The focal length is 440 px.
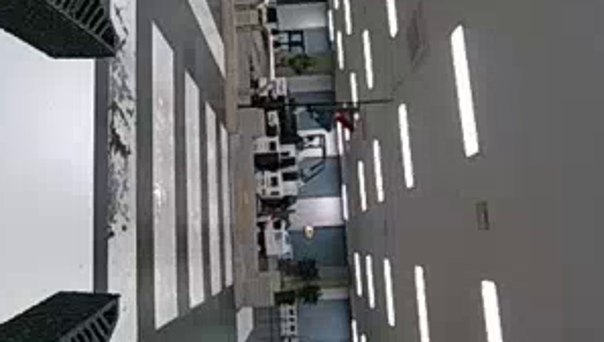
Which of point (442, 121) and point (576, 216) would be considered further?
point (442, 121)

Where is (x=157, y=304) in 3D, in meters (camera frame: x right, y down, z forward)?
(-1.003, 0.924, 3.004)

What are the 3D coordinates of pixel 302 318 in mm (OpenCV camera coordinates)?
(-21, 4771, 14252)

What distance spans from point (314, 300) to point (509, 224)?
11.31m

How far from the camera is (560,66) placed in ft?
9.27

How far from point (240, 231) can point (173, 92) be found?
3.60 m

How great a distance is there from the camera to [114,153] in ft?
8.06

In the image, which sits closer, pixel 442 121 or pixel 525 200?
pixel 525 200

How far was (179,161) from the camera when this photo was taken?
12.596 ft

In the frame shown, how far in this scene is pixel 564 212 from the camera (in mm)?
2856

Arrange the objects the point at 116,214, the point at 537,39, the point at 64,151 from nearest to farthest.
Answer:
the point at 64,151, the point at 116,214, the point at 537,39

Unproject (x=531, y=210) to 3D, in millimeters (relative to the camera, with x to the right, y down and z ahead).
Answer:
(1648, 287, 3244)

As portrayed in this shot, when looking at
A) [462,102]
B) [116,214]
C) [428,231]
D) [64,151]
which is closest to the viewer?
[64,151]

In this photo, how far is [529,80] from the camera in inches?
124.90

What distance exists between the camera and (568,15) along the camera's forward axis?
8.883ft

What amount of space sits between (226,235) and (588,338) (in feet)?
14.17

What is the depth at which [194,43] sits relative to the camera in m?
4.70

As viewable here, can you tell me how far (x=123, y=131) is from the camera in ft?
8.49

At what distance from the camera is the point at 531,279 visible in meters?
3.29

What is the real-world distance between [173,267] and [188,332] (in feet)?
2.28

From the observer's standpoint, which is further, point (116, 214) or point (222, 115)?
point (222, 115)

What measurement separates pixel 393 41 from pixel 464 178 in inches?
134.13

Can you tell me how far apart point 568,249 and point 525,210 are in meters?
0.54
